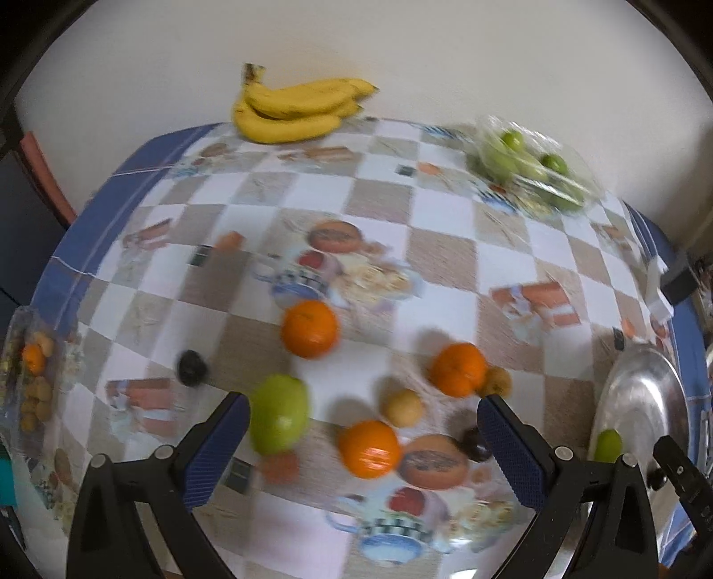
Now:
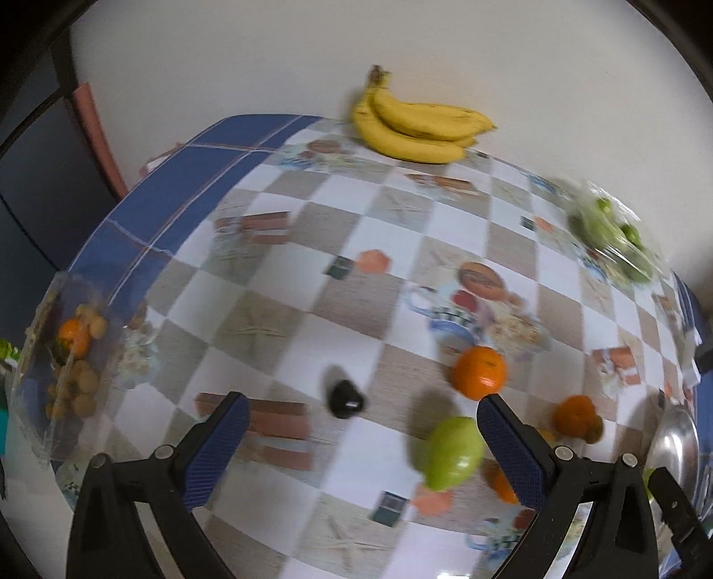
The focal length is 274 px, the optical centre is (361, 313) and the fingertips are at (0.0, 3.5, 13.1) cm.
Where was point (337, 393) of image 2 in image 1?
[182, 363]
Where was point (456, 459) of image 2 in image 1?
[275, 420]
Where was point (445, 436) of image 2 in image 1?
[263, 396]
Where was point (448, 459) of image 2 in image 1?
[268, 420]
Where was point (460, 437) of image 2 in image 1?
[277, 396]
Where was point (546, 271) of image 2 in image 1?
[423, 213]
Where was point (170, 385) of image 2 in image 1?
[91, 380]
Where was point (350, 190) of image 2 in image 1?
[222, 184]
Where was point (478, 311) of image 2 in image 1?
[324, 267]
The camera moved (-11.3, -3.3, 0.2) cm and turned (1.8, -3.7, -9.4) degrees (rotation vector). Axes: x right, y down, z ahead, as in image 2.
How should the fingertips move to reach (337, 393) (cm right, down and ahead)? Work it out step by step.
Match in image 1: (182, 363)
Lens distortion: too large to triangulate
Estimated depth ≈ 17.5 cm
Right of the camera ≈ -1.5 cm
Down from the camera ≈ 5.3 cm
Offset = (right, down, depth) − fingertips = (-1.5, 5.3, 17.5) − (0.0, 3.5, 13.1) = (-1.5, 1.8, 4.4) cm
Would the fingertips close on that exact spot? no
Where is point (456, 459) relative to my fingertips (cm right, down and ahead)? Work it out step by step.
Match in image 1: (275, 420)
Lens distortion: too large to triangulate
Estimated depth ≈ 14.3 cm
Right of the camera ≈ 5.8 cm
Down from the camera ≈ 8.9 cm
Offset = (right, down, depth) − fingertips = (5.8, 8.9, 14.3) − (0.0, 3.5, 13.1) = (5.8, 5.4, 1.2) cm
Would the fingertips close on that exact spot? no
